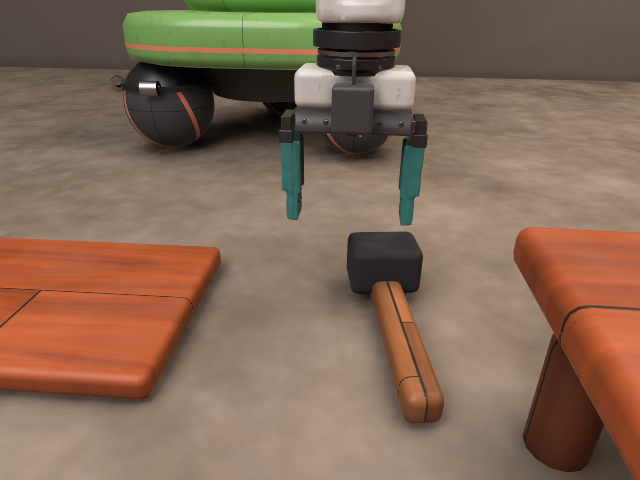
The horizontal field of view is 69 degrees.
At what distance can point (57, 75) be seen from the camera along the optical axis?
1.912m

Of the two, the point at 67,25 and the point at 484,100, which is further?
the point at 67,25

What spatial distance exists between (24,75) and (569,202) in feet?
6.807

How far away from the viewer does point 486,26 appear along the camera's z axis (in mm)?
1872

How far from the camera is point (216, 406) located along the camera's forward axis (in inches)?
14.15

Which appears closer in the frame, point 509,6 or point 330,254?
point 330,254

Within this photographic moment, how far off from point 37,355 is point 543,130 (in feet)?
3.819

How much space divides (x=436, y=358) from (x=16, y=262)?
44.8cm

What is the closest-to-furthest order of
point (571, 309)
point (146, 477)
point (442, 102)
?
point (571, 309), point (146, 477), point (442, 102)

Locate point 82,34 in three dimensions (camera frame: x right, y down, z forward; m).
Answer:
(-1.042, -0.902, 2.044)

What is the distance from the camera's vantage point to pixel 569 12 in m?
1.821

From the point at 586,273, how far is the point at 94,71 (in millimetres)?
2230

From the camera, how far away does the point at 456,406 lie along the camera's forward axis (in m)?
0.362

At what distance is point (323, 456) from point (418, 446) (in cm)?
6.8

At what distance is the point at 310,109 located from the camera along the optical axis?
37.7 centimetres

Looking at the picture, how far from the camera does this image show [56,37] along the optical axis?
2.061 meters

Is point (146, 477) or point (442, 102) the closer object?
point (146, 477)

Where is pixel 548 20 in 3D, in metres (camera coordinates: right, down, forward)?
(0.903, -0.868, 1.841)

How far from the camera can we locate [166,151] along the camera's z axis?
0.965m

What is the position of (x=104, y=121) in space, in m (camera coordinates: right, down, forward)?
(-0.554, -0.305, 1.197)

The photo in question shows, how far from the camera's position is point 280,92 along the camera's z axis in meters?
0.914

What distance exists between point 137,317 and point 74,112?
1097 millimetres

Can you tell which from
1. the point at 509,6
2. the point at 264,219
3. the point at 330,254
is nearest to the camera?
the point at 330,254
